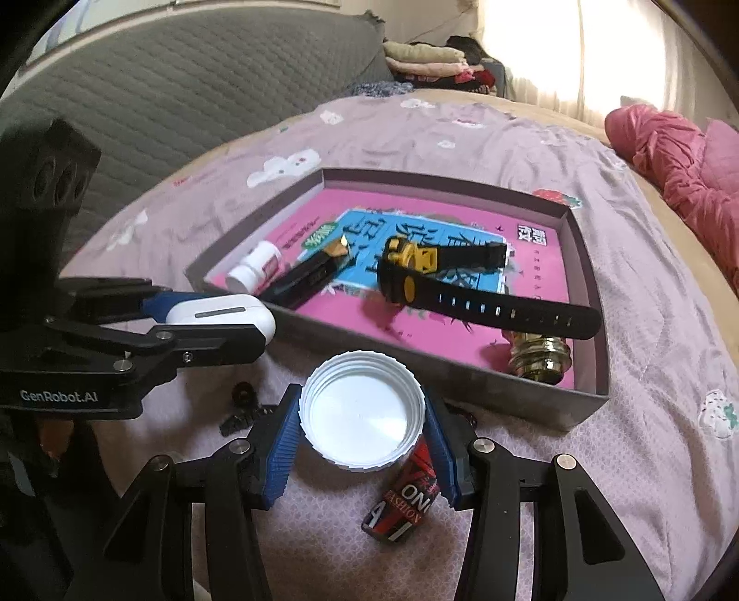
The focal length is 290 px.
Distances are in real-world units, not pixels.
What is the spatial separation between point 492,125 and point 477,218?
19.94 inches

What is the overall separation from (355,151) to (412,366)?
448 millimetres

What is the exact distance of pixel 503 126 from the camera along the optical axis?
1.744 feet

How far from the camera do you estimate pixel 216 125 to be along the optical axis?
0.626 metres

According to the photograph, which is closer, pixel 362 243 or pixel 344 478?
pixel 344 478

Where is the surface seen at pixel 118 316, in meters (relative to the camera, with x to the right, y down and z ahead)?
(-0.144, 0.000, 0.121)

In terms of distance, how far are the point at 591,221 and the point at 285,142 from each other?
0.579 m

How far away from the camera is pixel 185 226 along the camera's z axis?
1.099 ft

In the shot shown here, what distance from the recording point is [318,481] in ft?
0.430

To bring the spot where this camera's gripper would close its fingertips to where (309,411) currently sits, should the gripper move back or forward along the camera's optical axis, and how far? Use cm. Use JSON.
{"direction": "back", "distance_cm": 1.8}

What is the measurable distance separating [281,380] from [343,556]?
113 millimetres

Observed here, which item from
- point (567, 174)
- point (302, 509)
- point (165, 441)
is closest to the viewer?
point (302, 509)

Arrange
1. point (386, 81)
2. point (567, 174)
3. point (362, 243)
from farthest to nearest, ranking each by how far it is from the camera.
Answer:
point (386, 81)
point (567, 174)
point (362, 243)

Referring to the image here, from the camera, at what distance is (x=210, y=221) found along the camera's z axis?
1.087ft

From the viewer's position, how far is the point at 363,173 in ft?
1.028

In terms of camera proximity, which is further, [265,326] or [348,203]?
[348,203]

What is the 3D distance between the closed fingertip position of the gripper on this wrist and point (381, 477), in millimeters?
47

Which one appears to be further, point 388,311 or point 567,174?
point 567,174

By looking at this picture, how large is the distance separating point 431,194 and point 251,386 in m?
0.265

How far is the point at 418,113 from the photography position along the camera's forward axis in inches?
24.00

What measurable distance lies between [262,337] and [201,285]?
10.9 centimetres

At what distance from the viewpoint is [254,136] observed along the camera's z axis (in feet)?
2.263

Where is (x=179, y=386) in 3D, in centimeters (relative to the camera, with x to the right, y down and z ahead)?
(-13.3, 5.0, 17.0)

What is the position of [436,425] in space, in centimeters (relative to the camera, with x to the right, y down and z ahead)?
(2.4, 3.7, 9.0)

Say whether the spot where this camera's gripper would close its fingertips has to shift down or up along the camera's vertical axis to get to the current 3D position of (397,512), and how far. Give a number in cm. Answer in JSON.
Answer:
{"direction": "down", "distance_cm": 5.6}

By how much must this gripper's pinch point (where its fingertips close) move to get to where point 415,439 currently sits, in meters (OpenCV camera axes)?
(0.018, 0.010, -0.029)

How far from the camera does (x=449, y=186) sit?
279mm
